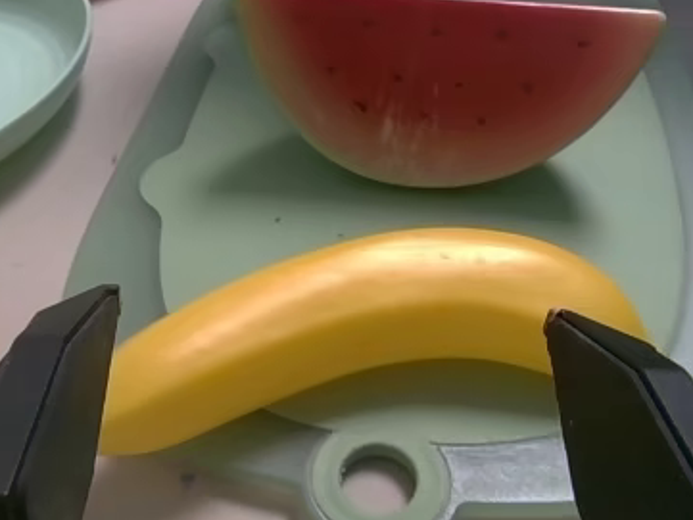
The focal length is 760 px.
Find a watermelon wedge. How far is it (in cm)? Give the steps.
Pixel: (413, 89)
Edges: (262, 76), (610, 104)
Apparent size = sqrt((610 - 262)**2 + (104 - 76)**2) = 349 px
True size ~ 11.3 cm
Depth = focal length * true size / apparent size = 760 * 11.3 / 349 = 24.6 cm
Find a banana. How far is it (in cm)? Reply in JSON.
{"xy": [430, 292], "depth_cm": 19.6}
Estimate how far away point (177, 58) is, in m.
0.345
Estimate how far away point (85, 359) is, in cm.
10.7
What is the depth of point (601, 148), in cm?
27.7
